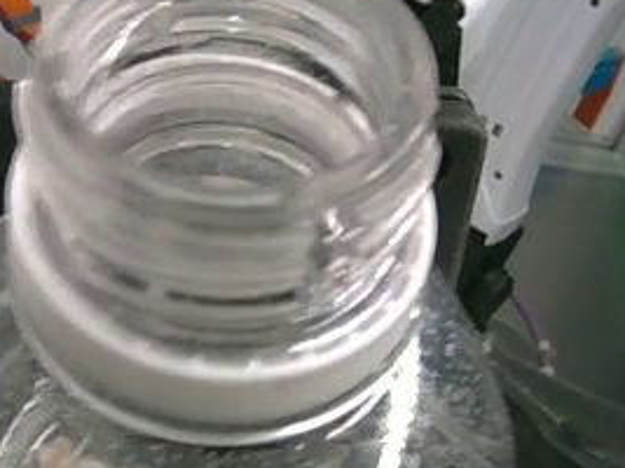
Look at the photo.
(1) Compare the depth of the point at x=605, y=171 and the point at x=525, y=176; which is closer to the camera?
Solution: the point at x=525, y=176
(2) Which is more close to camera, the point at x=544, y=239 or the point at x=551, y=464?
Solution: the point at x=551, y=464
(3) The point at x=450, y=125 or the point at x=574, y=366: which one is farther away from the camera?
Solution: the point at x=574, y=366
(4) I'd like to know the distance between the point at x=450, y=125 and the point at x=544, y=239.
Solution: approximately 67.2 centimeters
(5) what is distance of the point at x=268, y=1 to the camera
Solution: approximately 8.4 centimeters
(6) Not the pixel distance, the real one: how far is the point at x=605, y=171 from the point at x=525, y=176?
Solution: approximately 40.8 centimeters
(7) If I drew a straight line from the point at x=551, y=464 to the point at x=574, y=366, how long would it be?
Solution: approximately 65.7 centimeters
